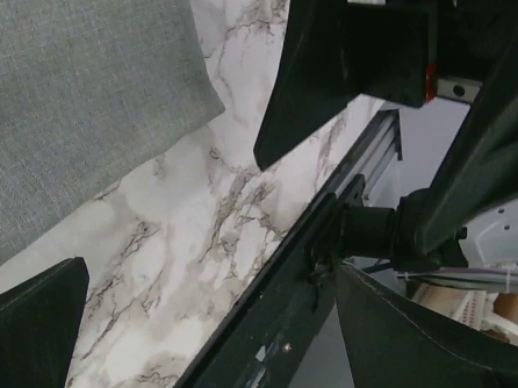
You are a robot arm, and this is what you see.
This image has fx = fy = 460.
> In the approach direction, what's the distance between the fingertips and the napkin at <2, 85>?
Around 3.5 inches forward.
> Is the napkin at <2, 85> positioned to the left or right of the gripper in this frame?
Left!
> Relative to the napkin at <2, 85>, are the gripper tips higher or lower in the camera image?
In the camera image, the gripper tips appear lower than the napkin at <2, 85>.
